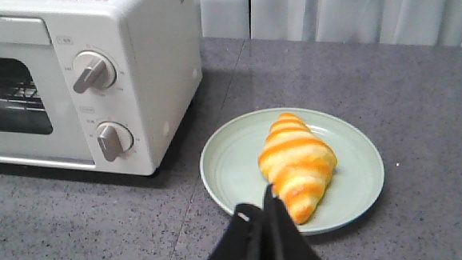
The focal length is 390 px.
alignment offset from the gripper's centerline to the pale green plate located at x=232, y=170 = left 25 mm, then down 131 mm
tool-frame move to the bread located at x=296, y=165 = right 41 mm, then down 104 mm, then forward 253 mm
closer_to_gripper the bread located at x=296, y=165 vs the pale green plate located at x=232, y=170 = the bread
